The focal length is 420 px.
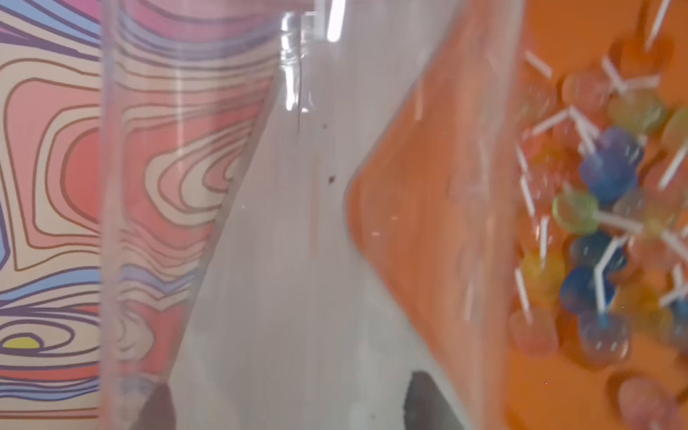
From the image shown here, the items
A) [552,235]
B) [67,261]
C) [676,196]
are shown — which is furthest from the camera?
[67,261]

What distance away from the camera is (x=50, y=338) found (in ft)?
1.30

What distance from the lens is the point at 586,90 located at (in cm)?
26.2

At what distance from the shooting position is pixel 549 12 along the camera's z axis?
0.28 meters

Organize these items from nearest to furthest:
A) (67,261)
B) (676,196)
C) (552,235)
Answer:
(676,196) < (552,235) < (67,261)

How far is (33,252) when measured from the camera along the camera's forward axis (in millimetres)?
347

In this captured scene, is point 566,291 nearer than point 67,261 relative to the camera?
Yes

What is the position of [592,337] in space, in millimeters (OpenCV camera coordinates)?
(121, 56, 247)

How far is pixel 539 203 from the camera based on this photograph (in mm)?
267

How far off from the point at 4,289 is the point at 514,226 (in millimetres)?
415

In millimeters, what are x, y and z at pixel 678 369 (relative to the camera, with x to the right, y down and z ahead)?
(148, 63, 230)

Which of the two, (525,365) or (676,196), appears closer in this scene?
(676,196)

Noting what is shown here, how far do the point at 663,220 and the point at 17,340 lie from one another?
499 millimetres

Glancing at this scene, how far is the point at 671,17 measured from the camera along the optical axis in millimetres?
247

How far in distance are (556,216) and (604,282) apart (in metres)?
0.04

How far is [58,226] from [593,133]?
0.41 metres

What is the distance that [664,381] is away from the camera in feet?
0.76

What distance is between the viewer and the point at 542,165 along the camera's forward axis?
0.27 metres

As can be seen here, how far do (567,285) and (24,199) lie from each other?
0.40 meters

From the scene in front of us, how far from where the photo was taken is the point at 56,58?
11.58 inches

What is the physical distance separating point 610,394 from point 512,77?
0.17 m

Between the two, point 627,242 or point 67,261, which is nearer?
point 627,242

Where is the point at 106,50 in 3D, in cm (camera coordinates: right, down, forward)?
(-20.1, -13.0, 31.9)
